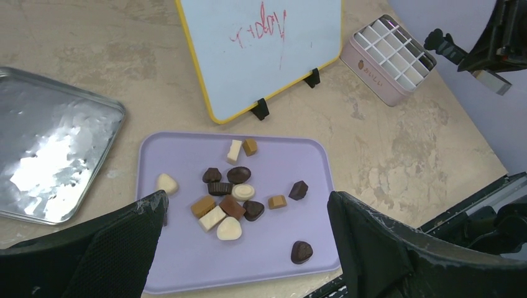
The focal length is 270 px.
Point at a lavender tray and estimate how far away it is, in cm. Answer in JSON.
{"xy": [200, 262], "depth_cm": 35.2}
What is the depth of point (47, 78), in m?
0.379
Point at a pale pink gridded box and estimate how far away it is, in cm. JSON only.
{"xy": [390, 61], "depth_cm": 58.9}
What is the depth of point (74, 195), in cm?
33.8
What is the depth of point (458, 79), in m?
0.725
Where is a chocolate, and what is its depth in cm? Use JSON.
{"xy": [238, 174], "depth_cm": 39.9}
